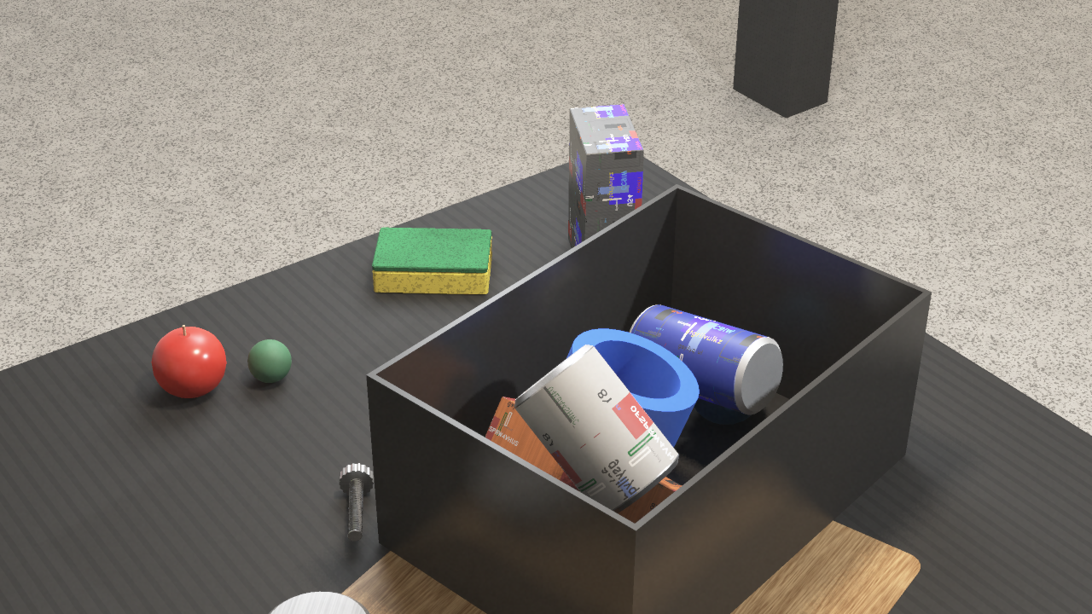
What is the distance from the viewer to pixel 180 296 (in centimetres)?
317.6

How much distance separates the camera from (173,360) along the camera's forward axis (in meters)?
1.451

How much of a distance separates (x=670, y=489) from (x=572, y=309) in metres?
0.231

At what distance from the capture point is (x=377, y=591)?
128.5cm

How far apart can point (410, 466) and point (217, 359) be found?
11.83 inches

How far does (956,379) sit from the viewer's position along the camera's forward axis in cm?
151.4

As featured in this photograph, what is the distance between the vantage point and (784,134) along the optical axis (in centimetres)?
371.8

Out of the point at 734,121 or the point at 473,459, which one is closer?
the point at 473,459

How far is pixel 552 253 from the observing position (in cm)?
169.0

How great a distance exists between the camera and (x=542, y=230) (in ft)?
5.666

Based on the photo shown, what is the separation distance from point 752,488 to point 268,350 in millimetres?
498

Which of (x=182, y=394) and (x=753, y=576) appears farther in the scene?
(x=182, y=394)

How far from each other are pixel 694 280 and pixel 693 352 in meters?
0.159

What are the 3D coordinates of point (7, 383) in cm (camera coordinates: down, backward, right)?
(7.0, -150.7, -49.4)

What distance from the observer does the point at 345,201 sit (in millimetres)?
3470

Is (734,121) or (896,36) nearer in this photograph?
(734,121)

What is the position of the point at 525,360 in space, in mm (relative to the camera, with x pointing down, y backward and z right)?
(45, -1382, -18)
